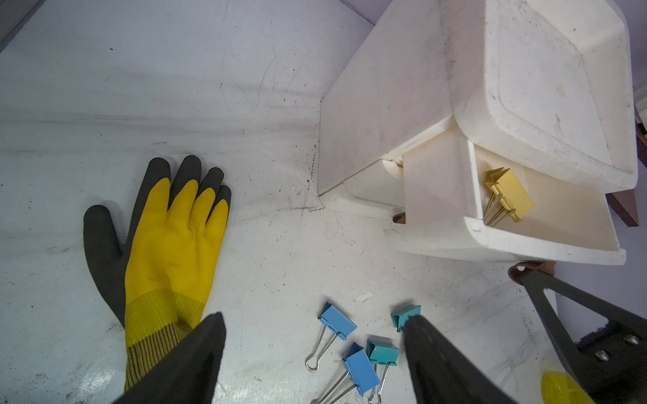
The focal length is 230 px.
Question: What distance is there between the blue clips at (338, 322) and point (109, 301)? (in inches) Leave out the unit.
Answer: 10.3

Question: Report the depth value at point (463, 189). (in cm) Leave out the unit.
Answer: 16.1

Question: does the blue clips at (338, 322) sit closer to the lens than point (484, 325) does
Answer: yes

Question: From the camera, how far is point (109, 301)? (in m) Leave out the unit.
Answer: 0.224

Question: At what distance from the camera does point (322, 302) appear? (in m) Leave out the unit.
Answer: 0.329

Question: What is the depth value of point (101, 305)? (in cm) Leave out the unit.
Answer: 23.2

